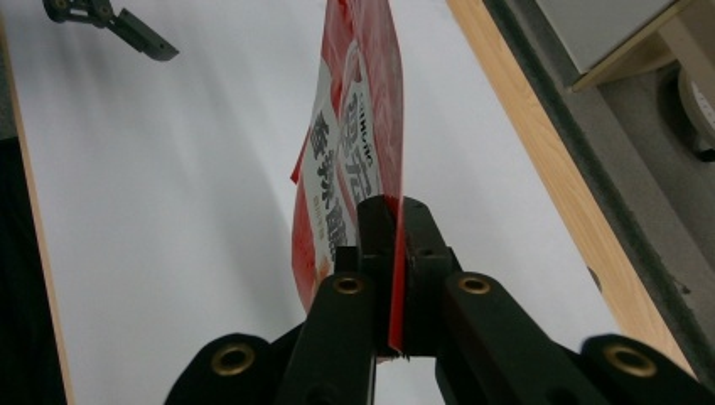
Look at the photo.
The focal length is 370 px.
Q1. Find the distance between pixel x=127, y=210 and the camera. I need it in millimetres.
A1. Estimated at 316 mm.

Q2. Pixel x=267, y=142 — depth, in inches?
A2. That's 14.6 in.

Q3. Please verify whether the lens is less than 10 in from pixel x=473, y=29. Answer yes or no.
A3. No.

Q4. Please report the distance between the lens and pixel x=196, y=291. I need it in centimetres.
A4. Estimated at 30.8 cm.

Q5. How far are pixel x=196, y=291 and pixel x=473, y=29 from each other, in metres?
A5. 0.497 m or so.

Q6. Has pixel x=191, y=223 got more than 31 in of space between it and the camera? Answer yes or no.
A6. No.

